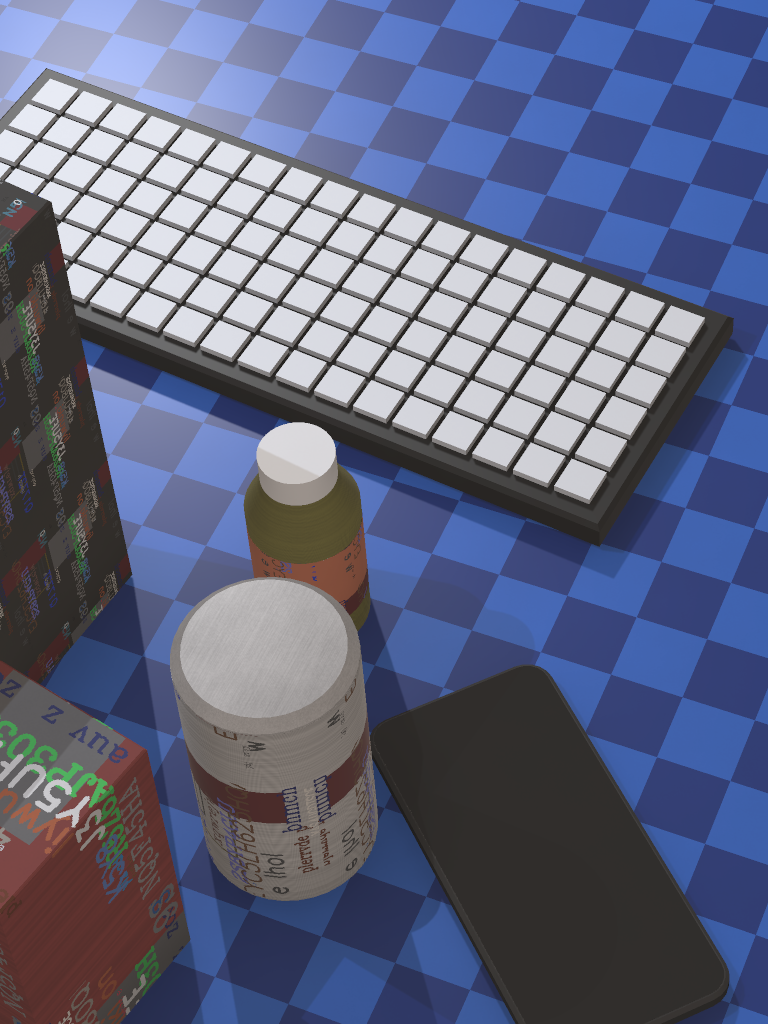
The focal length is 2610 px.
A gripper closing on the can needs an opening of about 6 cm.
